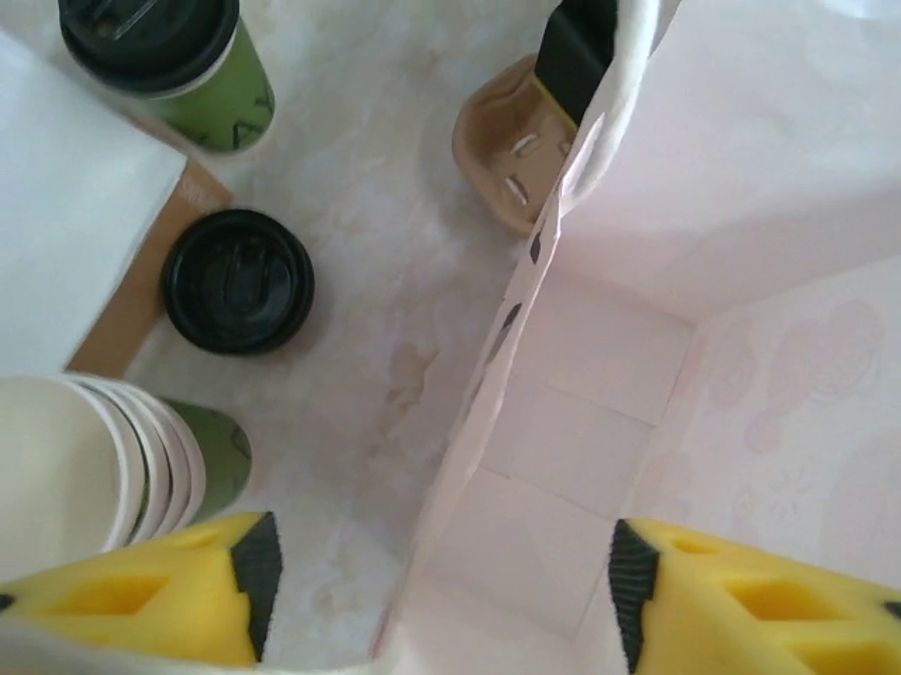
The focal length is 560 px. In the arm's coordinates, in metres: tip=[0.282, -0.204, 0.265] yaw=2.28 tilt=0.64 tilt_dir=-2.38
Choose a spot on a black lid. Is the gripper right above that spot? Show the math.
Black lid: pixel (240, 284)
Going straight down, the gripper lands at: (461, 472)
Gap right in the image ≈ -0.139 m
Gap up in the image ≈ 0.116 m
Image right, in the arm's axes = (cos(yaw), sin(yaw)) = (cos(2.28), sin(2.28)) = (-0.651, 0.759)
Image up, in the arm's axes = (-sin(yaw), cos(yaw)) = (-0.759, -0.651)
Move = gap right · image right + gap up · image up = -0.139 · (-0.651, 0.759) + 0.116 · (-0.759, -0.651) = (0.002, -0.181) m
Target = tip + move = (0.282, -0.204) + (0.002, -0.181) = (0.284, -0.385) m
Distance to move = √(0.002² + (-0.181)²) = 0.181 m
Lined up (within 0.02 m)? 0.181 ≥ 0.02, so no
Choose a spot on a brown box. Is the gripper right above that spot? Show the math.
Brown box: pixel (114, 341)
Going straight down, the gripper lands at: (461, 472)
Gap right in the image ≈ -0.212 m
Gap up in the image ≈ 0.077 m
Image right, in the arm's axes = (cos(yaw), sin(yaw)) = (cos(2.28), sin(2.28)) = (-0.651, 0.759)
Image up, in the arm's axes = (-sin(yaw), cos(yaw)) = (-0.759, -0.651)
Move = gap right · image right + gap up · image up = -0.212 · (-0.651, 0.759) + 0.077 · (-0.759, -0.651) = (0.080, -0.211) m
Target = tip + move = (0.282, -0.204) + (0.080, -0.211) = (0.362, -0.415) m
Distance to move = √(0.080² + (-0.211)²) = 0.226 m
Lined up (within 0.02 m)? 0.226 ≥ 0.02, so no
